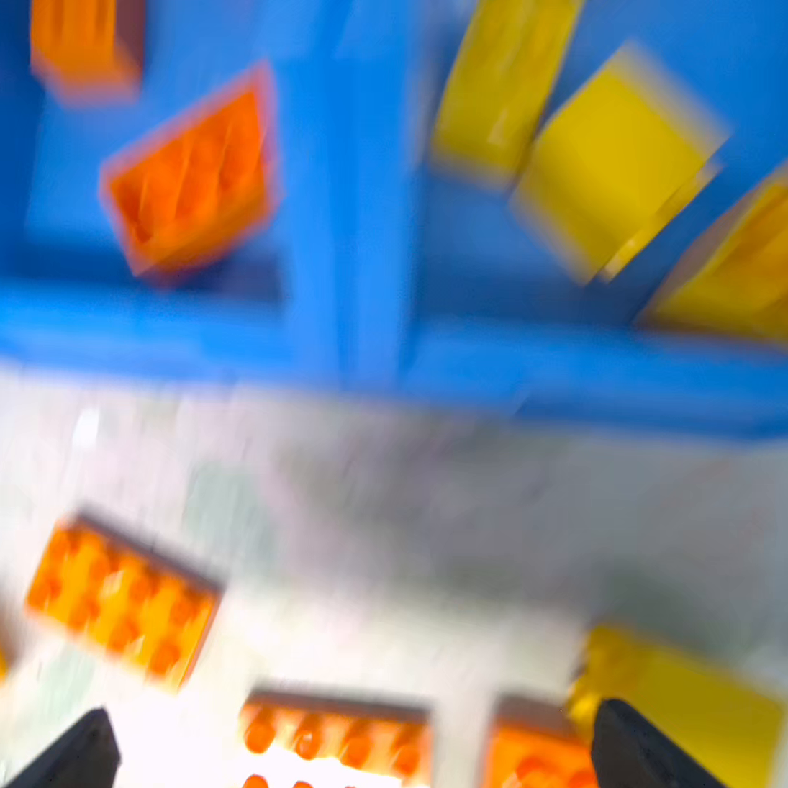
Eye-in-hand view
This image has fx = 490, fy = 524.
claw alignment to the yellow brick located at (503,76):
5cm right, 12cm up
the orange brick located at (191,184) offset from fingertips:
5cm left, 9cm up, 12cm forward
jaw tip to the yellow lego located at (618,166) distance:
16cm
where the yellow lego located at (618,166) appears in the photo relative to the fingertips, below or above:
above
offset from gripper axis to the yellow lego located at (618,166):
8cm right, 9cm up
